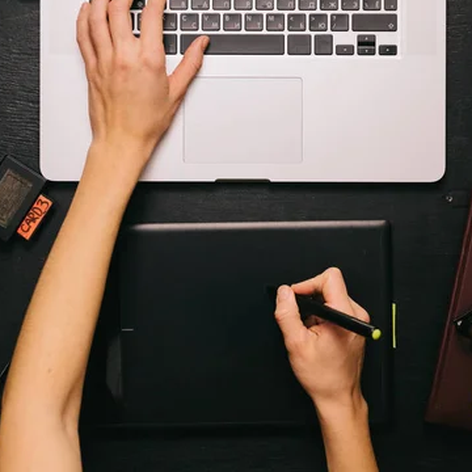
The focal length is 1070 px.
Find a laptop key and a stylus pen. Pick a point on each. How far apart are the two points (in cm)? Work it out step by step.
Laptop key: at (239, 43), depth ~ 94.9 cm
Stylus pen: at (337, 317), depth ~ 88.0 cm
Offset in the image plane ~ 24.9 cm
Depth offset = 94.9 - 88.0 = 6.9 cm
Distance = sqrt(offset in the image plane**2 + depth offset**2) = sqrt(24.9**2 + 6.9**2) = 25.8 cm
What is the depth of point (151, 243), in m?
0.96
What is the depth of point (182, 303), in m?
0.96
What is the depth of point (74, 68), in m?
0.95
